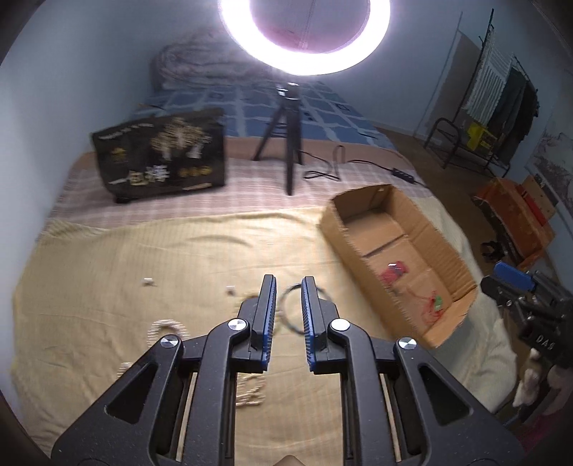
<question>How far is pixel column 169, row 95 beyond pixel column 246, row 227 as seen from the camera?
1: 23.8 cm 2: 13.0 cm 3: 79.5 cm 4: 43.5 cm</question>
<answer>4</answer>
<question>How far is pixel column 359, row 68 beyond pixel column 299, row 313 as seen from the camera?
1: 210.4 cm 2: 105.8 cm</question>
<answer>2</answer>
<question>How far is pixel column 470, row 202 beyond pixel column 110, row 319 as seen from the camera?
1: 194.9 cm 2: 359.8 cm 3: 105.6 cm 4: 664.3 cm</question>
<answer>3</answer>
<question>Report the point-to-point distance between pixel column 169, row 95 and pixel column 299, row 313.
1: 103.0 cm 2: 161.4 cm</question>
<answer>1</answer>
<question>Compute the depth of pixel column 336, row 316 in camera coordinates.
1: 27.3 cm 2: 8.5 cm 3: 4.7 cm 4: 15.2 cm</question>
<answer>2</answer>
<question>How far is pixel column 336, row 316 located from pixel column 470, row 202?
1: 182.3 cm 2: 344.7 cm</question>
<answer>1</answer>
